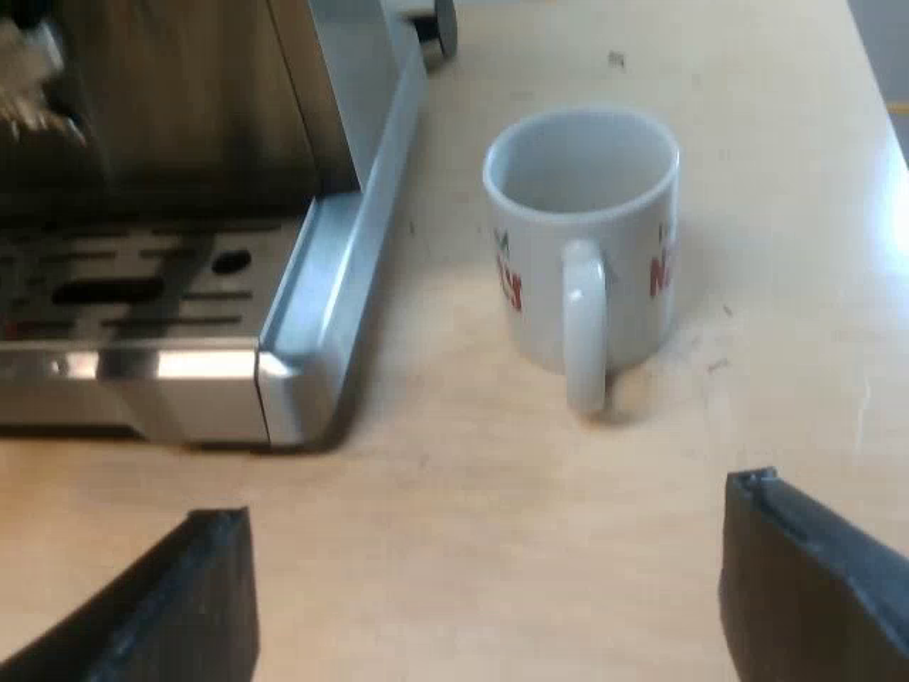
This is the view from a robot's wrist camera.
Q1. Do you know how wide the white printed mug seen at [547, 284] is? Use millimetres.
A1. 76 mm

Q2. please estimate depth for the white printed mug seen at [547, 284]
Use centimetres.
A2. 36.0 cm

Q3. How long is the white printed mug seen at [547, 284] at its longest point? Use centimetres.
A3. 13.4 cm

